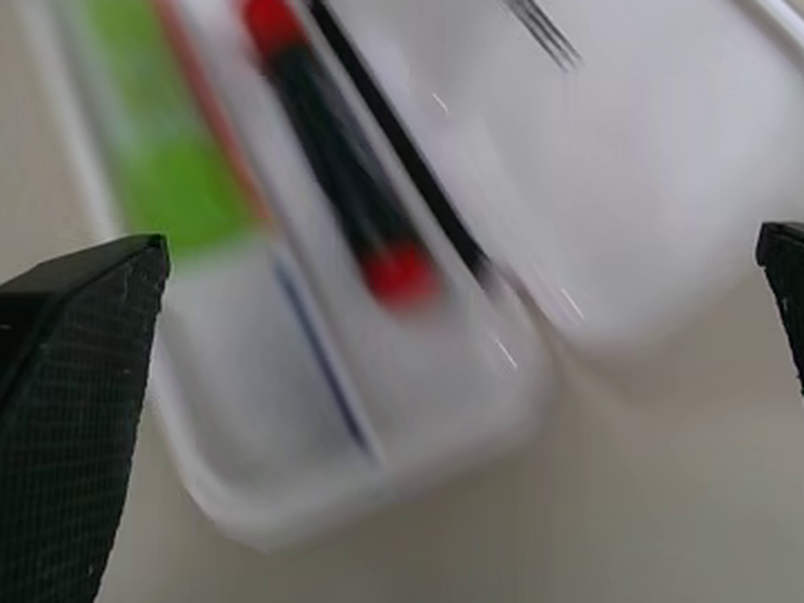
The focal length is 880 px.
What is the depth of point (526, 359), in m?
0.219
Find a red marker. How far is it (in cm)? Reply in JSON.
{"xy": [397, 270], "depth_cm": 23.2}
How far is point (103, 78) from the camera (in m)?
0.264
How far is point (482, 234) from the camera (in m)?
0.240
